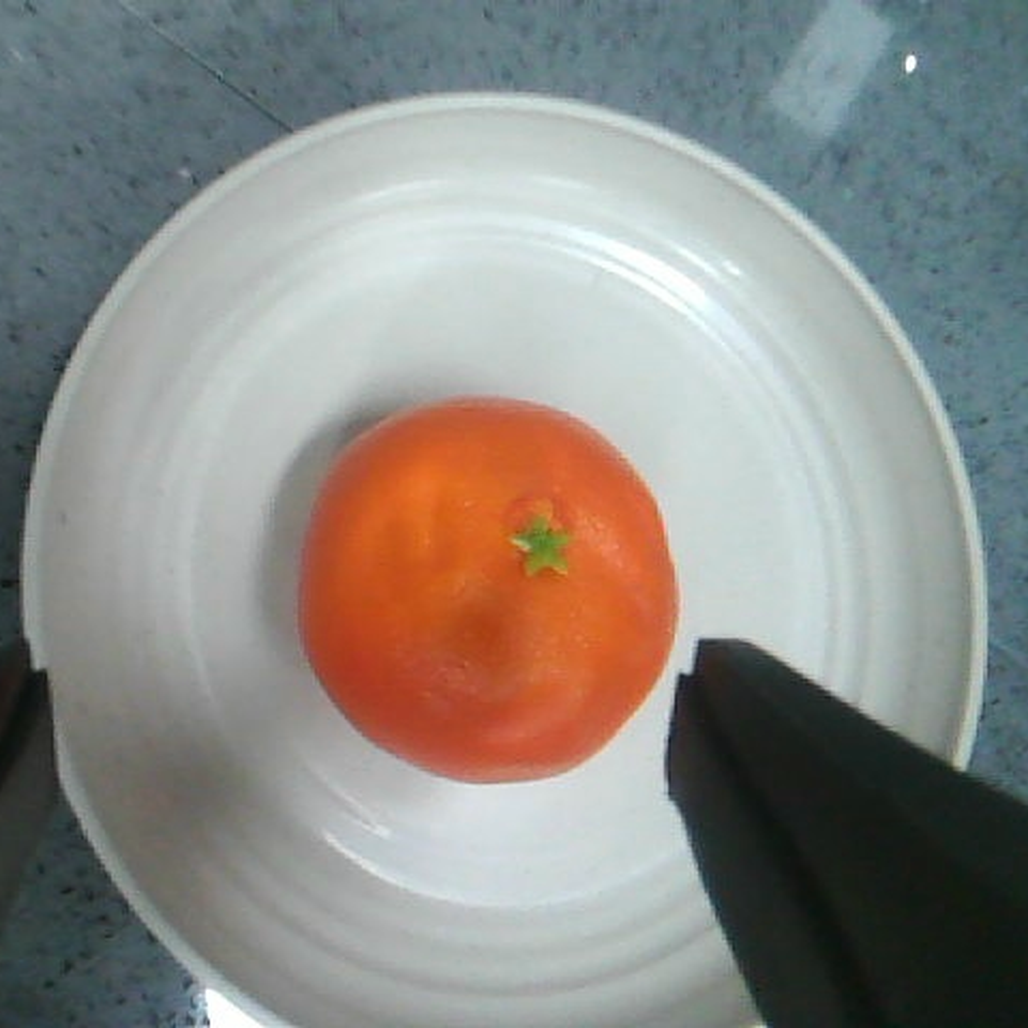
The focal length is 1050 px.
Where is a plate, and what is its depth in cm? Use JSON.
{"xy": [549, 251], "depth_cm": 24.5}
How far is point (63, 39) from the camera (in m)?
0.239
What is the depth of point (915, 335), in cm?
26.5
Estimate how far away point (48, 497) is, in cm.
19.3
